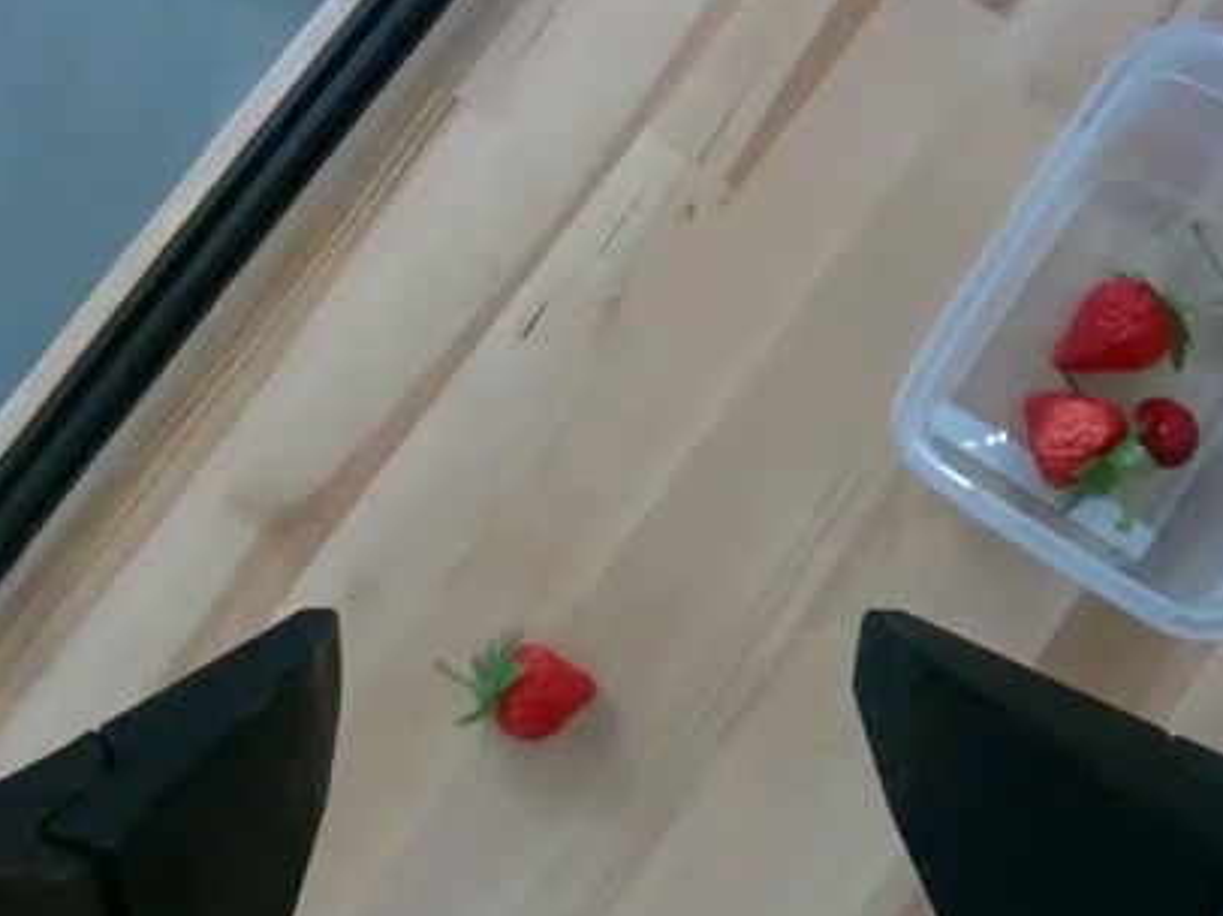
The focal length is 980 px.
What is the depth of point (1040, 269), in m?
0.351
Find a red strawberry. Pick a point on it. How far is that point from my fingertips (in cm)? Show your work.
Where the fingertips would meet: at (622, 662), depth ≈ 11.0 cm
Red strawberry: at (1131, 326), depth ≈ 31.4 cm
Ahead = object depth - fingertip depth = 31.4 - 11.0 = 20.4 cm
Right of the fingertips ≈ 18.4 cm
Down from the fingertips ≈ -7.2 cm
Total distance = √(ahead² + right² + down²) = √(20.4² + 18.4² + (-7.2)²) = 28.4 cm
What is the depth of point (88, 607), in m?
0.366
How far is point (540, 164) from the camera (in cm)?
37.6
